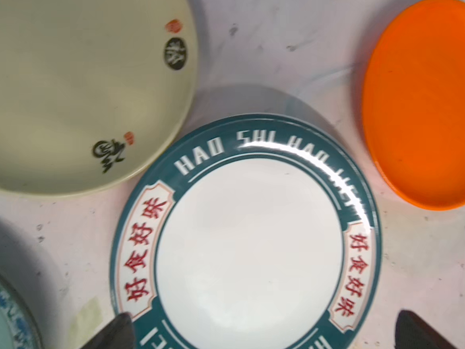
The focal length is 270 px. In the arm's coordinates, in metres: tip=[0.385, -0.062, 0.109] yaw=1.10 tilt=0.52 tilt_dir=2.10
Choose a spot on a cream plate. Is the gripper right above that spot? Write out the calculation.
Cream plate: pixel (35, 45)
Where the gripper would land: (224, 236)
Error right in the image ≈ -0.105 m
Error up in the image ≈ 0.112 m
Image right, in the arm's axes = (cos(yaw), sin(yaw)) = (cos(1.10), sin(1.10)) = (0.454, 0.891)
Image up, in the arm's axes = (-sin(yaw), cos(yaw)) = (-0.891, 0.454)
Move = error right × image right + error up × image up = -0.105 × (0.454, 0.891) + 0.112 × (-0.891, 0.454) = (-0.147, -0.043) m
Target = tip + move = (0.385, -0.062) + (-0.147, -0.043) = (0.238, -0.105) m
Length of the move = √((-0.147)² + (-0.043)²) = 0.153 m
Lined up (within 0.02 m)? 0.153 ≥ 0.02, so no
